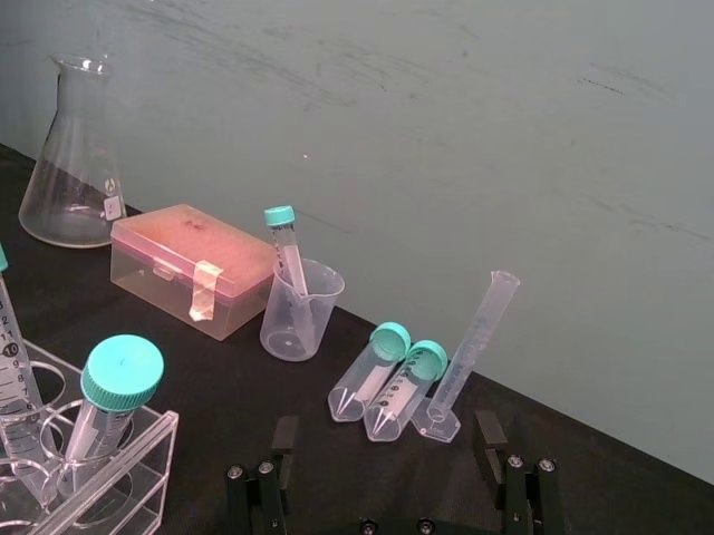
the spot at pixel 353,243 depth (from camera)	70 cm
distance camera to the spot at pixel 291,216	33 cm
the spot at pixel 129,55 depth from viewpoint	73 cm
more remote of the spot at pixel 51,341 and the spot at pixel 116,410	The spot at pixel 51,341
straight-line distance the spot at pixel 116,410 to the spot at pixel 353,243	58 cm
